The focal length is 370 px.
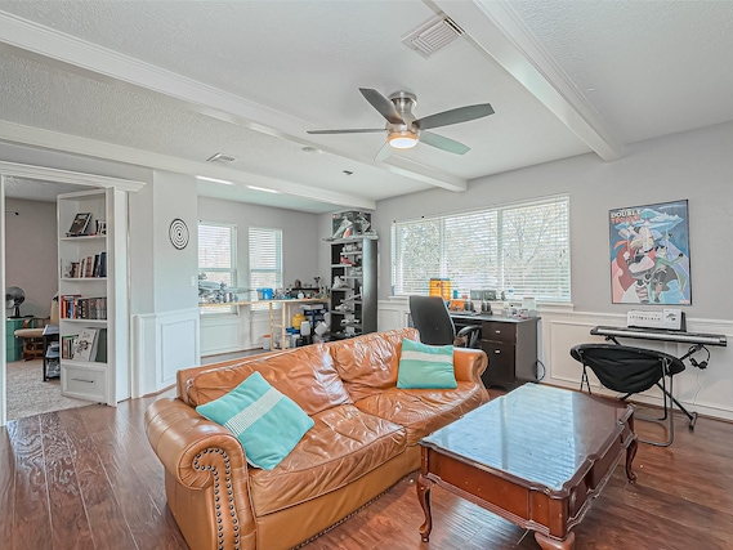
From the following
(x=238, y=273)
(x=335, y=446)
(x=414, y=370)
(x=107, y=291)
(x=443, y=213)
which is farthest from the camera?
(x=238, y=273)

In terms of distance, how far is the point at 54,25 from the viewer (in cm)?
202

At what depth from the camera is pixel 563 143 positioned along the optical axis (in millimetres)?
3661

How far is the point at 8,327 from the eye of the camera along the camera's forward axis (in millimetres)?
6067

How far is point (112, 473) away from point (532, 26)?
3751 millimetres

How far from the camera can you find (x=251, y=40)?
6.99 feet

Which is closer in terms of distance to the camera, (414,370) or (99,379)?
(414,370)

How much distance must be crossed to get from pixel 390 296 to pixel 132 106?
4.21m

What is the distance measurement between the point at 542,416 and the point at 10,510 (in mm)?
3066

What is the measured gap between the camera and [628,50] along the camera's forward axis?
2170 millimetres

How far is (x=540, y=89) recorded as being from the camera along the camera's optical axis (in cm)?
235

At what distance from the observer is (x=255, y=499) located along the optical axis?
5.28ft

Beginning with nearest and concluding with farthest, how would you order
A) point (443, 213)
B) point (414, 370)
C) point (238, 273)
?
point (414, 370) → point (443, 213) → point (238, 273)

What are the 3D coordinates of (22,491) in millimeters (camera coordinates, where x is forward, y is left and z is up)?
(2347, 2095, -1322)

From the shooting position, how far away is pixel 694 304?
3299 mm

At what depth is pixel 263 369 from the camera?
90.7 inches

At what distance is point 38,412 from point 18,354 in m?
3.37

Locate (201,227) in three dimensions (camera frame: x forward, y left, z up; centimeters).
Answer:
(614, 267, 78)

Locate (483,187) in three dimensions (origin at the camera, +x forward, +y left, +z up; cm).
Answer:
(490, -157, 117)

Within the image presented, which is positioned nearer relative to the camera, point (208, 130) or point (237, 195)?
point (208, 130)

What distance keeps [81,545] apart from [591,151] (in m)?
5.05

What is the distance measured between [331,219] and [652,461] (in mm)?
6023

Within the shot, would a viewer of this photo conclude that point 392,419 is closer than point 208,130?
Yes
